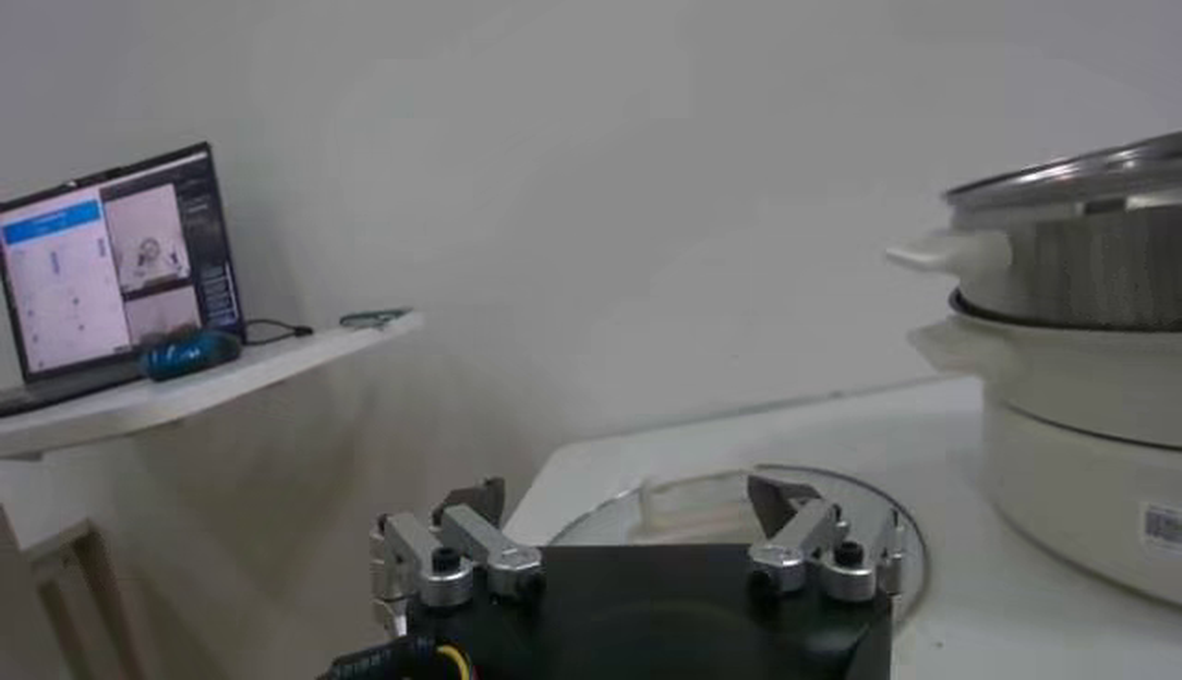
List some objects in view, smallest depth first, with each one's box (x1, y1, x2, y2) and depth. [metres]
metal steamer pot: [886, 133, 1182, 331]; 0.281 m
white electric cooker: [886, 133, 1182, 606]; 0.299 m
white electric cooker: [506, 379, 1182, 680]; 0.332 m
white wall shelf: [0, 312, 421, 460]; 0.366 m
laptop: [0, 144, 244, 416]; 0.776 m

